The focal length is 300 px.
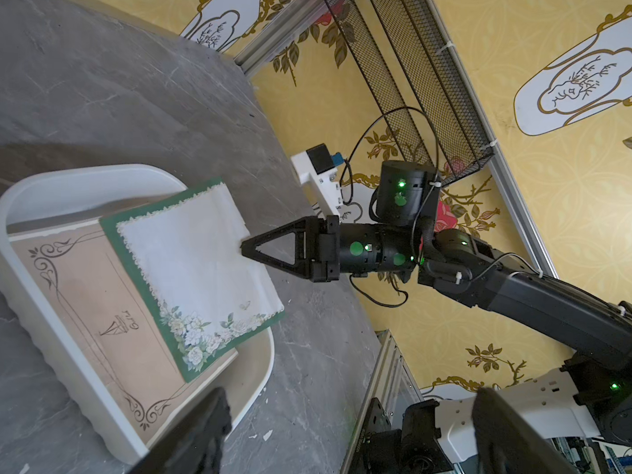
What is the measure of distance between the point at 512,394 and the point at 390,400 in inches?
12.27

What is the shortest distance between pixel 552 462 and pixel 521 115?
2.232ft

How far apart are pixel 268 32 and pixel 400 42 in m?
0.31

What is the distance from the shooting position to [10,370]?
237mm

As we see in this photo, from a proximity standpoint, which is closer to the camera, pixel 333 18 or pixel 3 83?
pixel 3 83

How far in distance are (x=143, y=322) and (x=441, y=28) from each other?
652 mm

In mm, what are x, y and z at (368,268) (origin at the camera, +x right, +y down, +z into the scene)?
(56, 31, 303)

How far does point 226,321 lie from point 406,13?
59.3 centimetres

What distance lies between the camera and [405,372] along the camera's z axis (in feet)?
2.49

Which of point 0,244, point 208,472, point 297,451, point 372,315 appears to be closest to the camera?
point 208,472

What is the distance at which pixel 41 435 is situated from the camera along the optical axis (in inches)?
9.24

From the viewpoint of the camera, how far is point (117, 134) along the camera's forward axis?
38.2cm

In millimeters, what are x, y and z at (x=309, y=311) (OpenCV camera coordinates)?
(-8, 125, 543)

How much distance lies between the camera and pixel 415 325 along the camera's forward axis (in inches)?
29.70

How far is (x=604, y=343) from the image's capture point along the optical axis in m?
0.27

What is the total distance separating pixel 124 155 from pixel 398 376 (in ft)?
2.24

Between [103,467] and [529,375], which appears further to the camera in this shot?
[529,375]

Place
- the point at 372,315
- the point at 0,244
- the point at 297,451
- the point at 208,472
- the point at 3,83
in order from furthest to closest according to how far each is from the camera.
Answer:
the point at 372,315
the point at 297,451
the point at 3,83
the point at 0,244
the point at 208,472

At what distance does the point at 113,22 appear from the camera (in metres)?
0.45

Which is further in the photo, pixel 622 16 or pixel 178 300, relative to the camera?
pixel 622 16

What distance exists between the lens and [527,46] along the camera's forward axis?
0.53 meters

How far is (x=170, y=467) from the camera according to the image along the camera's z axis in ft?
0.24

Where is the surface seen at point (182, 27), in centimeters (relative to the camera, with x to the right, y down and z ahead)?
(-24.2, -36.3, 57.9)
